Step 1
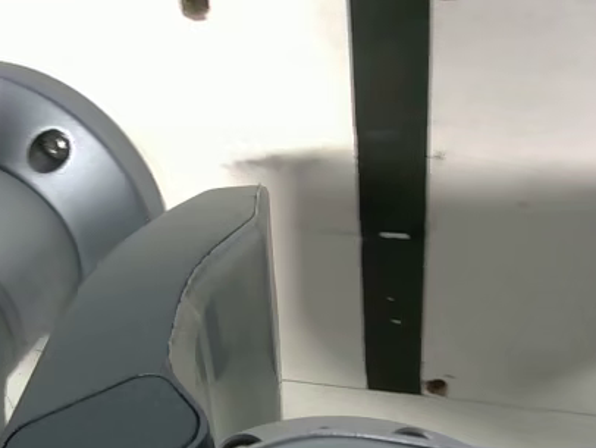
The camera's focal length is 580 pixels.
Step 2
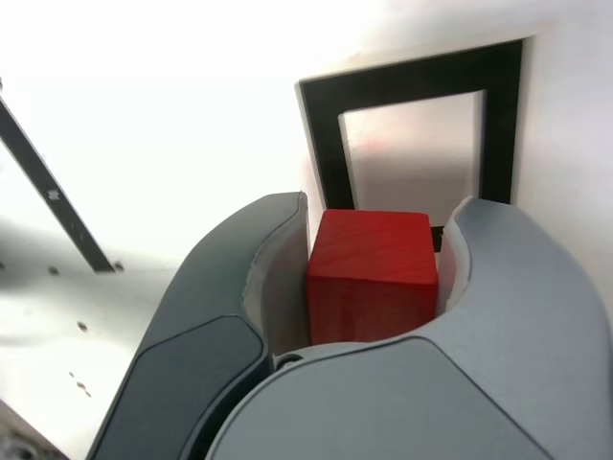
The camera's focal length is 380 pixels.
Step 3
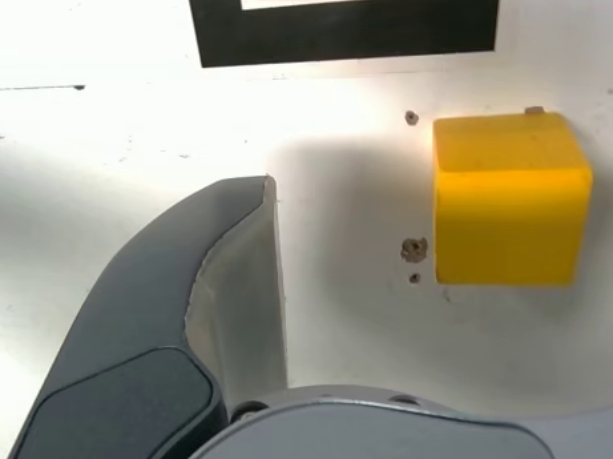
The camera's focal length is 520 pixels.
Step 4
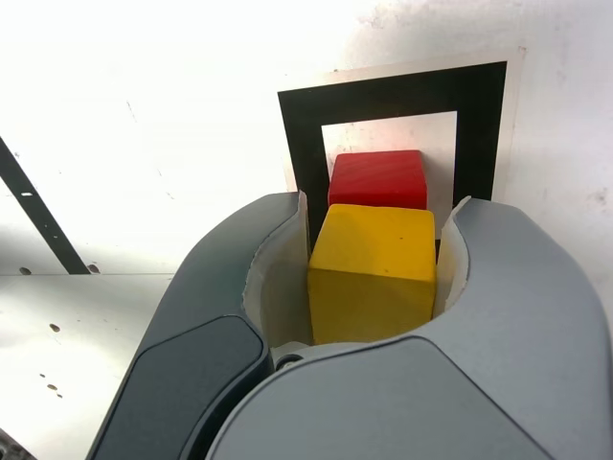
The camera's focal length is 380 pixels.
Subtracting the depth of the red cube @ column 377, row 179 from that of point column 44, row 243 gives 4.1in.
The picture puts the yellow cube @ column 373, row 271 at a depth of 4.4in.
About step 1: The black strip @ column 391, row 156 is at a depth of 6.5in.
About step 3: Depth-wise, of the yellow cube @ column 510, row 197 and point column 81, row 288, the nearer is the yellow cube @ column 510, row 197.
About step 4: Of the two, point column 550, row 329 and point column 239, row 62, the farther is point column 239, row 62.
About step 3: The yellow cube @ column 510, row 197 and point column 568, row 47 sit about 2.1in from each other.
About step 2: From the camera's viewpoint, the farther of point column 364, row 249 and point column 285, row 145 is point column 285, row 145.
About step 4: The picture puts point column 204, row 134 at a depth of 7.6in.
